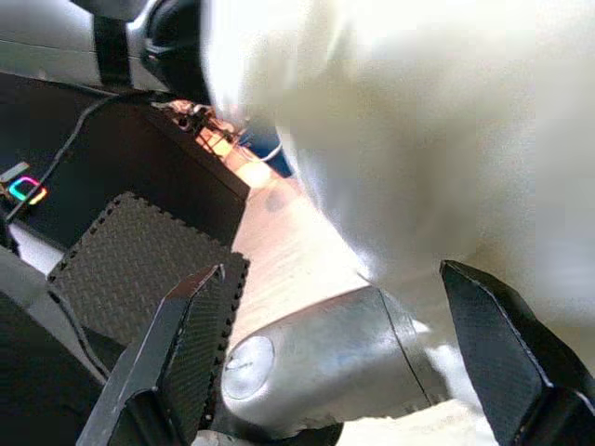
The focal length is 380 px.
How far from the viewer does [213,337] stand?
99 millimetres

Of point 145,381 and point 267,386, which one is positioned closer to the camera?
point 145,381

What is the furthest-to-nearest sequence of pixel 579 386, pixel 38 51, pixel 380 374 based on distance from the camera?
1. pixel 380 374
2. pixel 38 51
3. pixel 579 386

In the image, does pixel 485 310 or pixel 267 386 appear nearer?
pixel 485 310

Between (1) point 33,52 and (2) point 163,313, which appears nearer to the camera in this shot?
(2) point 163,313

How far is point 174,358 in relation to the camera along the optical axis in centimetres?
7.5

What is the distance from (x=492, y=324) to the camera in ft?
0.280

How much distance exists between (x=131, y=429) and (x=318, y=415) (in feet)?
0.822

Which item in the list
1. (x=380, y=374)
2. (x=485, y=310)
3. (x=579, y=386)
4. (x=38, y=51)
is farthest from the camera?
(x=380, y=374)

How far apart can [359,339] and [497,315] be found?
0.201 metres

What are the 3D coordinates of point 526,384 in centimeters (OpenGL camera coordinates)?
(4.4, -3.1, -7.2)

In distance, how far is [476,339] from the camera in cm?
9.3

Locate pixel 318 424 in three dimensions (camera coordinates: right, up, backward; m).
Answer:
(0.017, -0.158, -0.293)

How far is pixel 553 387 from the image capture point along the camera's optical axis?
6.6 cm

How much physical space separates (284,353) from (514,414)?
0.228 metres

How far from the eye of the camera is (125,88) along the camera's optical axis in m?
0.228

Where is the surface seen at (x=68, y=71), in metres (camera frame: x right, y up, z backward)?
(-0.128, 0.084, -0.215)

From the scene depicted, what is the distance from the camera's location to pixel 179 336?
7.8 cm

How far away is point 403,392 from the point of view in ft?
0.896

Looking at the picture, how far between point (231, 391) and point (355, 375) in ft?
0.312

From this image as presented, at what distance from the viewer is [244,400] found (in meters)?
0.284

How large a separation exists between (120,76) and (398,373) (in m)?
0.258

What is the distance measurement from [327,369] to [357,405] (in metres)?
0.039
